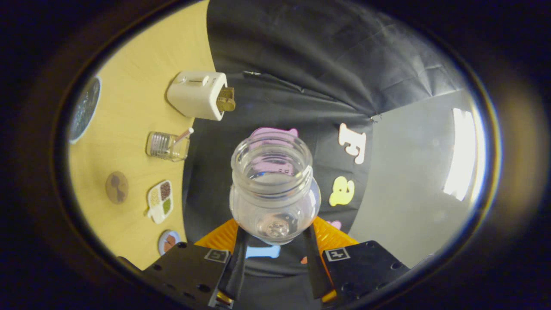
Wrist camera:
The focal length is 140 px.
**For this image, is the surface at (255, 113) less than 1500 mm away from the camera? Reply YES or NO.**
YES.

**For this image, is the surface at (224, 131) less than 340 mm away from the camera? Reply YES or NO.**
NO.

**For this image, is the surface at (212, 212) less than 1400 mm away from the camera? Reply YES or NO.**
YES.

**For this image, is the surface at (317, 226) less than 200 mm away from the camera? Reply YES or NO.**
YES.

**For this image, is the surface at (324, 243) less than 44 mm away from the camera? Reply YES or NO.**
NO.

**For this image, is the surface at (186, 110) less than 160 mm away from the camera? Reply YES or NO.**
NO.

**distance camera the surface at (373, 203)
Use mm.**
Estimated at 1098 mm.

